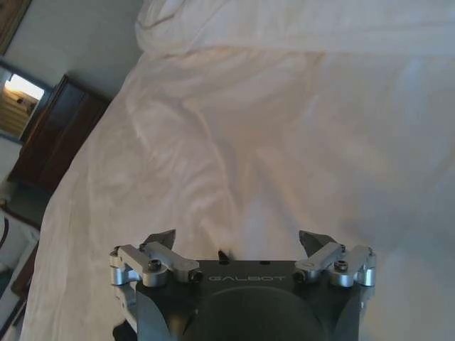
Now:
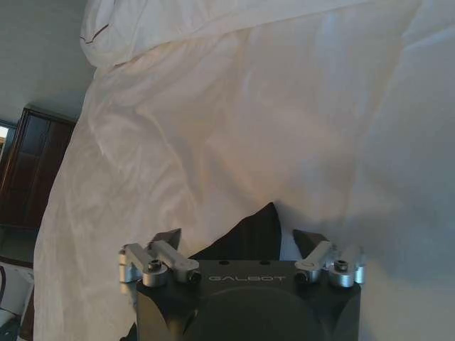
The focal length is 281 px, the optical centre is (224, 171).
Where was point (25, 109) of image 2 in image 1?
[65, 76]
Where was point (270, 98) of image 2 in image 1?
[335, 125]
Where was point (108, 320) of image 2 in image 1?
[113, 298]
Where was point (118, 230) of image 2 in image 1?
[141, 214]
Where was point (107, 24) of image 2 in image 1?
[172, 16]
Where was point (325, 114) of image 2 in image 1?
[393, 155]
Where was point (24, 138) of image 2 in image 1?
[57, 103]
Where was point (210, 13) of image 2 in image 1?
[286, 30]
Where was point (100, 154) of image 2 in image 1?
[135, 136]
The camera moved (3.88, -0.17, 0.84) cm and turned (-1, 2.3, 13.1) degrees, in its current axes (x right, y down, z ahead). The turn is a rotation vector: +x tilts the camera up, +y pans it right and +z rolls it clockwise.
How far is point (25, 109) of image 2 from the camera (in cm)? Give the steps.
Match in image 1: (65, 76)
Lens distortion: small
With the camera's turn undone = (65, 76) rotated by (1, -2.3, -13.1) degrees = (30, 109)
Disparity in x = 30 - 25 = 5 px, too small to triangulate
Depth by eye ≈ 237.3 cm
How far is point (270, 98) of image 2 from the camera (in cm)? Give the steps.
Match in image 1: (335, 125)
Lens distortion: small
With the camera's turn undone = (335, 125) rotated by (1, -2.3, -13.1) degrees = (309, 98)
Disparity in x = 309 - 270 = 39 px
Pixels from centre = 309 - 224 = 85 px
Depth = (focal length × move right - pixels from centre × move ahead) / disparity = (281 × 3.88 - 85 × 0.84) / 39 = (1090.28 - 71.4) / 39 = 1018.88 / 39 = 26.1 cm
